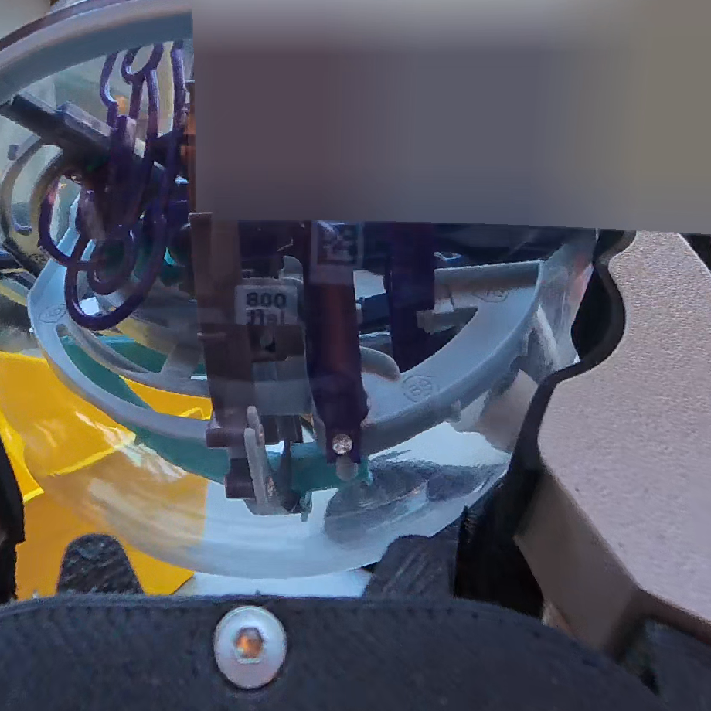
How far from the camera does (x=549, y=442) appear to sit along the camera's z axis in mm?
79

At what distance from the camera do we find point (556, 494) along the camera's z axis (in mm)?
74

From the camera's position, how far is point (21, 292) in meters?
0.12

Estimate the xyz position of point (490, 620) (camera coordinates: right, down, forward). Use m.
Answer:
(0.010, 0.020, 0.060)

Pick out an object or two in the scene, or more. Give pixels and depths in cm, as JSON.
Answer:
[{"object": "slick maze ball", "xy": [137, 276], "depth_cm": 11.1}]

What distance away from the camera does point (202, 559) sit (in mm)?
150

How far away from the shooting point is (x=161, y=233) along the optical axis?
0.11 metres

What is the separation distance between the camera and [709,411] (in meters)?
0.08

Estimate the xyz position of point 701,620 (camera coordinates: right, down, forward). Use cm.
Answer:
(2.9, 2.2, 6.7)

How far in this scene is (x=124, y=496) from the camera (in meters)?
0.14

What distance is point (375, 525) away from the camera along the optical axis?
0.490ft
